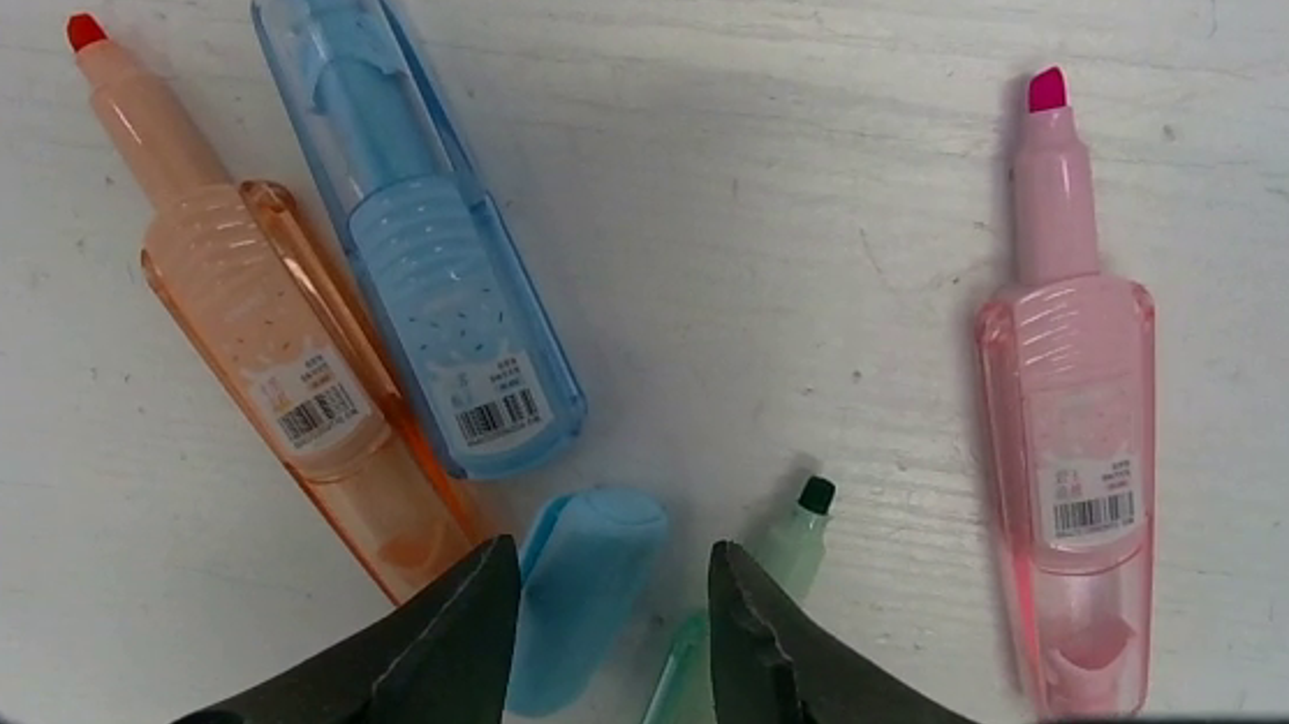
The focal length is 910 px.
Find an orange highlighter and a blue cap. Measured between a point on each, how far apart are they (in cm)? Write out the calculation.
Orange highlighter: at (237, 267), depth ≈ 14.1 cm
Blue cap: at (595, 542), depth ≈ 14.9 cm
Offset across the image ≈ 7.1 cm
Depth offset = 14.9 − 14.1 = 0.8 cm
Straight-line distance = √(offset across the image² + depth offset²) = √(7.1² + 0.8²) = 7.1 cm
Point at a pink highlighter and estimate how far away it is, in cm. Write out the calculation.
Position in the image: (1063, 336)
Edges: (984, 393), (1153, 393)
Size in the image = 1153 − 984 = 169 px
Actual size ≈ 2.6 cm
Distance from the camera = focal length × actual size / size in the image = 910 × 2.6 / 169 = 14.0 cm
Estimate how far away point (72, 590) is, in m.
0.173
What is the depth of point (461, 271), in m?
0.140
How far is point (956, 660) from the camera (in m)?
0.173
